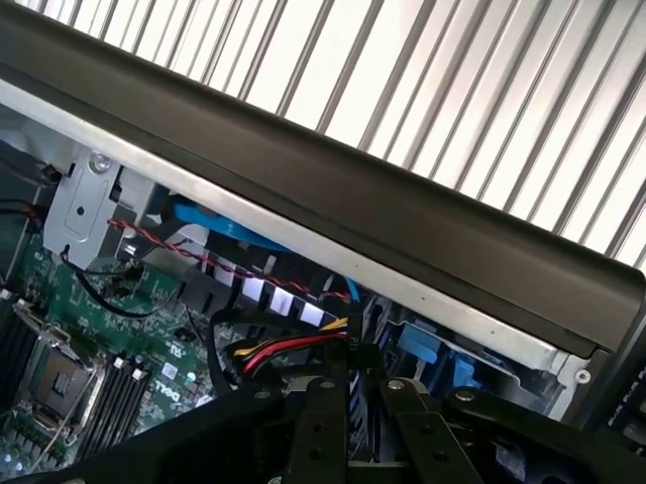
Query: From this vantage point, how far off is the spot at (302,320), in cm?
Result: 23.8 centimetres.
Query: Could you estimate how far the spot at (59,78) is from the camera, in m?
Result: 0.187 metres.
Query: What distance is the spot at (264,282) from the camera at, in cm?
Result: 24.0 centimetres.
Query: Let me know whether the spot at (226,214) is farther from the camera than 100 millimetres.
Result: Yes.
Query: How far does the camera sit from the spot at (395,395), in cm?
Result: 10.5 centimetres.
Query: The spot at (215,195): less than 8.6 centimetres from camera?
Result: No.
